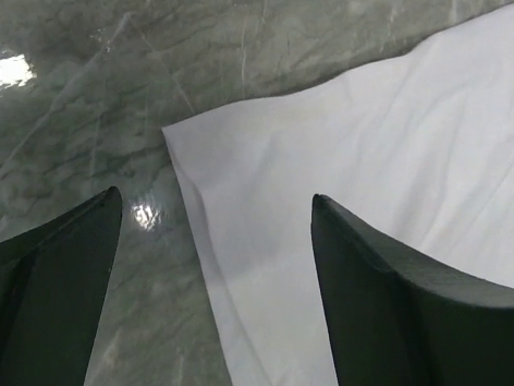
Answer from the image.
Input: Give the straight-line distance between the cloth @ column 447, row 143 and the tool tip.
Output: 191mm
